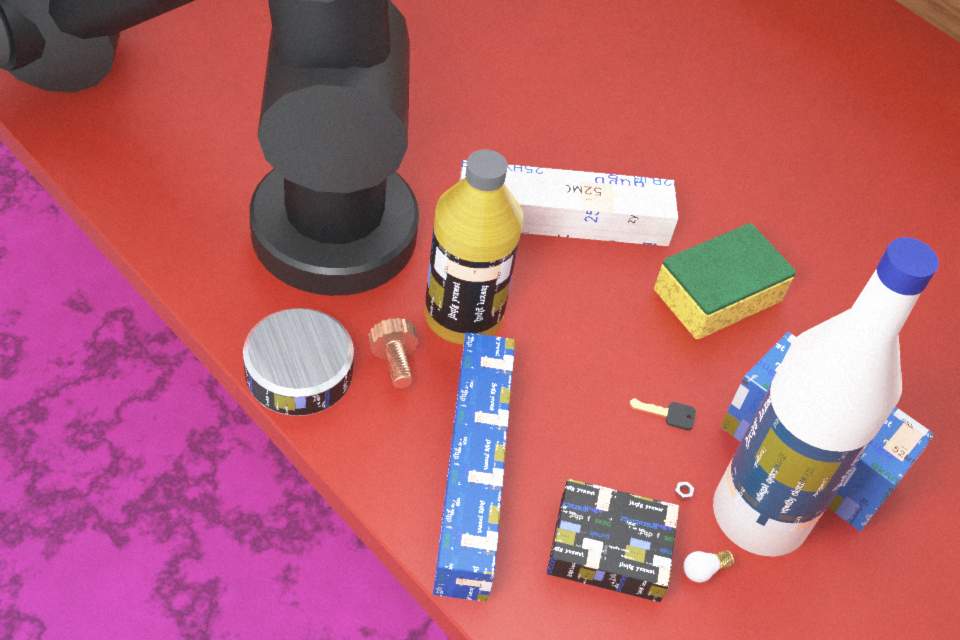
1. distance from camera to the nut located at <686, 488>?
93.5cm
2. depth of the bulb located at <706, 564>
87.5cm
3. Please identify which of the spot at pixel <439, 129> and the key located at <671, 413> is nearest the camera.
the key located at <671, 413>
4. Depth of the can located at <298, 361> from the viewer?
92.9cm
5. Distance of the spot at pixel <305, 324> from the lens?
95.2cm
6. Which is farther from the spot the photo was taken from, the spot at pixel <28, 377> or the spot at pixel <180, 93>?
the spot at pixel <28, 377>
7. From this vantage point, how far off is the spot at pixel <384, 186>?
100.3cm
